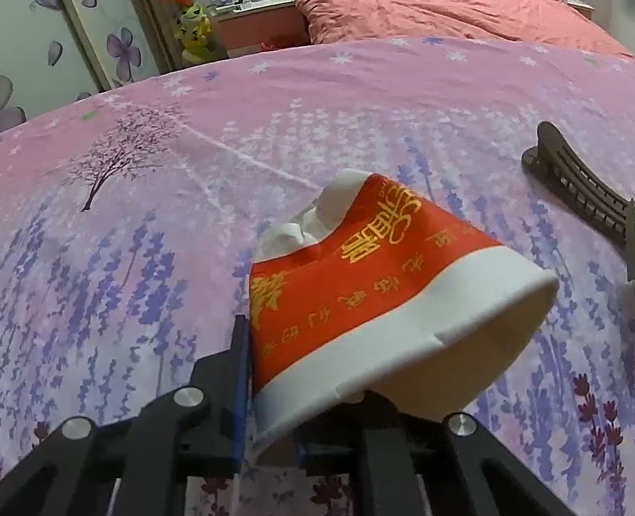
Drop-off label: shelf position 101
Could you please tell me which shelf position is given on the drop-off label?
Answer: The label gives shelf position 101.
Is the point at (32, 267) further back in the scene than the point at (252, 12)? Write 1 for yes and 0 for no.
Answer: 0
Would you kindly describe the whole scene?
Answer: A crumpled red and white paper cup with yellow lettering is between the black jaws of a gripper, above a pink and purple floral fabric. A brown hair clip lies off to the right. Behind them are some salmon-pink bedding and a pale panel decorated with purple flowers.
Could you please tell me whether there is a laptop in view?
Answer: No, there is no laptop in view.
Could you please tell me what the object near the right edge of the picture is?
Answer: A brown hair clip
